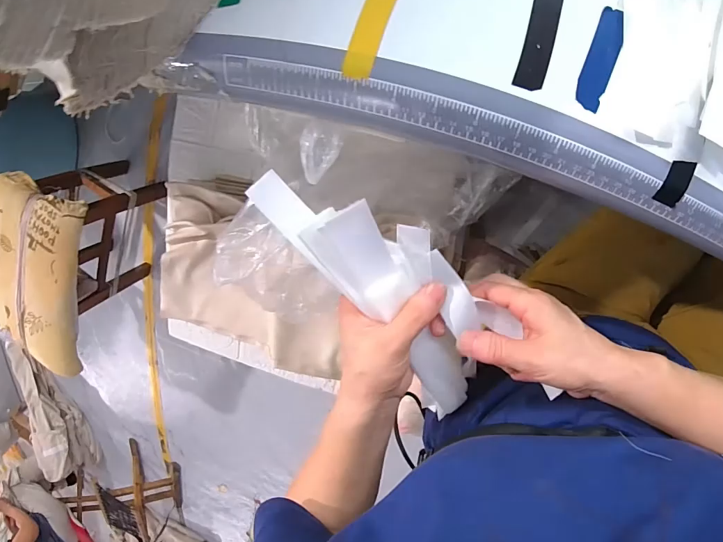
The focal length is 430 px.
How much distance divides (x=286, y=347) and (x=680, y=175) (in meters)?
0.54

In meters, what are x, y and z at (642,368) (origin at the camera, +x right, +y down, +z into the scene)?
(0.196, 0.066, 0.248)

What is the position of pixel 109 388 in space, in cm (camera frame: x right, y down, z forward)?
(-99.5, 42.8, 141.4)

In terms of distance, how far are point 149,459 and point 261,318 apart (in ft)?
4.34

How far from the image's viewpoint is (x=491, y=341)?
277 millimetres

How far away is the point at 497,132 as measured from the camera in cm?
23.6

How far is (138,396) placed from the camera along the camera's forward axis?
1.37 m

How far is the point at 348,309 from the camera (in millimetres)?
310

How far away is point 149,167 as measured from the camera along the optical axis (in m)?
1.11

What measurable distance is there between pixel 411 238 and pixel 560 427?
0.19 m

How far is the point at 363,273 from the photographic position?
10.51 inches

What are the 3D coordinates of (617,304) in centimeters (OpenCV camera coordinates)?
(26.8, 3.2, 39.2)

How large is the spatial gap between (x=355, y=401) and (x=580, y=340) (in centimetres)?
17.0

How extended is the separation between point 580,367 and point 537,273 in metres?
0.20

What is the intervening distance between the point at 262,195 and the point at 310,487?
256 millimetres

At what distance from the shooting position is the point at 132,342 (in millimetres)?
1293

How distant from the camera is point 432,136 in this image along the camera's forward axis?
26.3 cm

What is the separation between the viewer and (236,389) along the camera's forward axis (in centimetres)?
129.8
